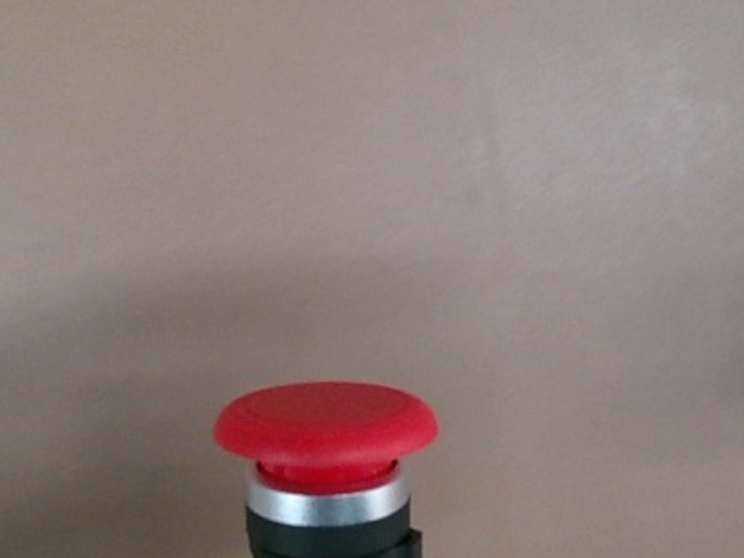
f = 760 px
**Check the length of the red-capped button located at (322, 437). Measure in millimetres. Number only.**
38

**What's the camera's distance to the red-capped button located at (322, 437), in millimetres? Number only.**
125

